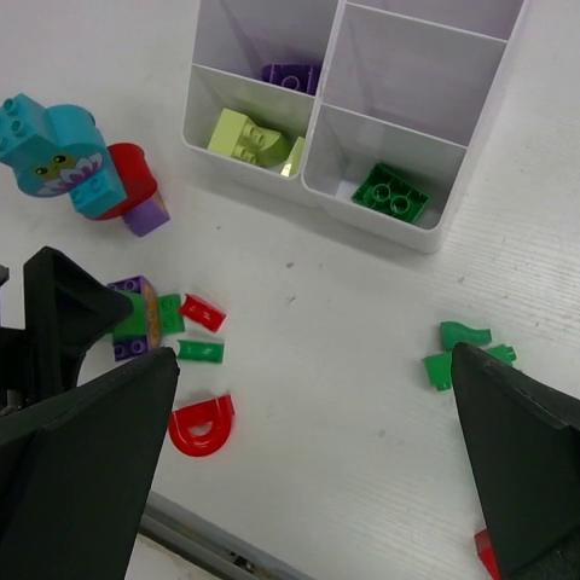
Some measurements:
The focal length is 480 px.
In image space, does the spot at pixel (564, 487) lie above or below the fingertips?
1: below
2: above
1
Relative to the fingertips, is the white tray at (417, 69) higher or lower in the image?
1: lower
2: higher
2
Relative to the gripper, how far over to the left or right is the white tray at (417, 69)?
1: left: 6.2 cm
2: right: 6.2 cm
2
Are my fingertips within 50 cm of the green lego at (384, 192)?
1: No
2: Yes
2
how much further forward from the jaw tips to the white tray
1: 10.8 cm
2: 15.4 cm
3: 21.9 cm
3
